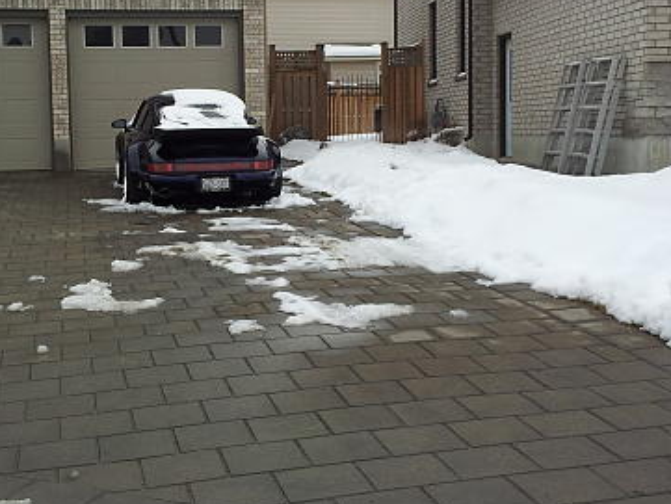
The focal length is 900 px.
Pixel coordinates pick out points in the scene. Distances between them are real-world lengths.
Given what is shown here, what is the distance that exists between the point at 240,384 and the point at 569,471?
5.62 feet

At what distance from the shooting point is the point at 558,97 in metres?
14.1

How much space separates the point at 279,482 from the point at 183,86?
1484cm

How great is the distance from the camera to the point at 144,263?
7790 mm

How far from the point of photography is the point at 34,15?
1666 cm

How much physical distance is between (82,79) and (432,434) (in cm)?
1482

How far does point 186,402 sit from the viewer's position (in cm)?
436

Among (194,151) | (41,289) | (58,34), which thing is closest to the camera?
(41,289)

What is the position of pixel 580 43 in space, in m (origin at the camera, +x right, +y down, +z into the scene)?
(3.67, -3.14, 13.66)

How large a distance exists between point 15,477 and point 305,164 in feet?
42.5

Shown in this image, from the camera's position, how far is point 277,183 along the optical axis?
11437 mm

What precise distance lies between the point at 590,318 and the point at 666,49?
702 cm

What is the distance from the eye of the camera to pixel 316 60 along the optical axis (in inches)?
791

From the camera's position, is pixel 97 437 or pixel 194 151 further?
pixel 194 151

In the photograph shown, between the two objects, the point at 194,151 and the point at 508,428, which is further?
the point at 194,151

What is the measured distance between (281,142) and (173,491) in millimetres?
17134

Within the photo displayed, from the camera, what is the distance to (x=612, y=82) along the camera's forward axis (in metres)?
12.3

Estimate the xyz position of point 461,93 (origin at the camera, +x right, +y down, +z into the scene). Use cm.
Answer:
(256, -322, 1836)

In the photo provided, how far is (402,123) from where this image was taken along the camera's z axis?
19835 mm

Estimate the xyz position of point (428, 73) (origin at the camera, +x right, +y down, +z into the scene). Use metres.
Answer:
(2.23, -4.30, 21.62)

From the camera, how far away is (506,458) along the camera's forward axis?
148 inches

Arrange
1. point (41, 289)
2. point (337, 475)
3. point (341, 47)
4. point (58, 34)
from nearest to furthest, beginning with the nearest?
point (337, 475) → point (41, 289) → point (58, 34) → point (341, 47)

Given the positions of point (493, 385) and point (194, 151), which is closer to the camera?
point (493, 385)
